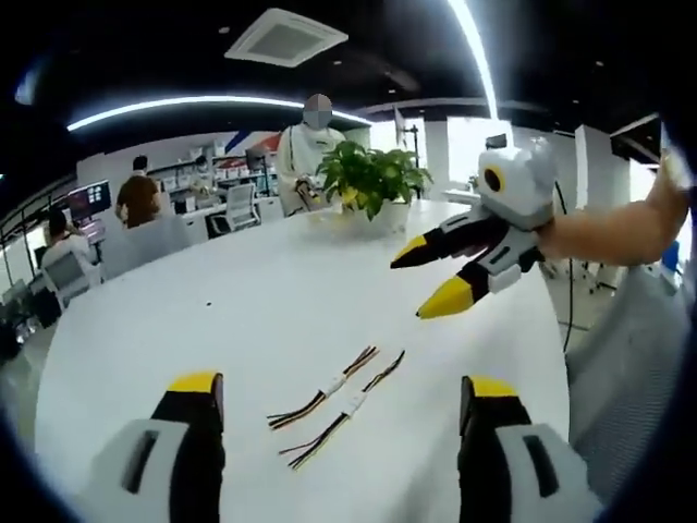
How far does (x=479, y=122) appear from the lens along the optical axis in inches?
142.34

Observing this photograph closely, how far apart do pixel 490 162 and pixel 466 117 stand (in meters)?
5.57

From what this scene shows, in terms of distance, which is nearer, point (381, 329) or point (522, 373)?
point (522, 373)

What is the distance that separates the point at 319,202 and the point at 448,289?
1258 mm

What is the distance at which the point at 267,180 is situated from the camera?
3.85 meters

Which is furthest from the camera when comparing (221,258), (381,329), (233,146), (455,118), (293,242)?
(233,146)

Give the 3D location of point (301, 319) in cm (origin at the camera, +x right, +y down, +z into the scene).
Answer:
(-6.8, 7.4, 34.5)

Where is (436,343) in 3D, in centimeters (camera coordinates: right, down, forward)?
(12.0, 9.5, 27.7)

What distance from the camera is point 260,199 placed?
10.015 feet

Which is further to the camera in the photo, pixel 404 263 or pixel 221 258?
pixel 221 258

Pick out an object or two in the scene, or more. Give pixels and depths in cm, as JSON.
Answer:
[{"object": "white table", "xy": [163, 316], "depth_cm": 34.6}, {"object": "white pot", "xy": [388, 220], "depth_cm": 71.0}]

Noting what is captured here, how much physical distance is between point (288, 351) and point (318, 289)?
6.83 inches

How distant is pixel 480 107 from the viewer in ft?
11.26

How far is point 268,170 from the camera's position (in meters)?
3.81

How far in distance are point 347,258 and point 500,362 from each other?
0.43 m

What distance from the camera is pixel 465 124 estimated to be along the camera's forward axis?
151.41 inches

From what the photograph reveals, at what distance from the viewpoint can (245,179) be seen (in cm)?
462.5

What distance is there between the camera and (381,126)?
518.7cm
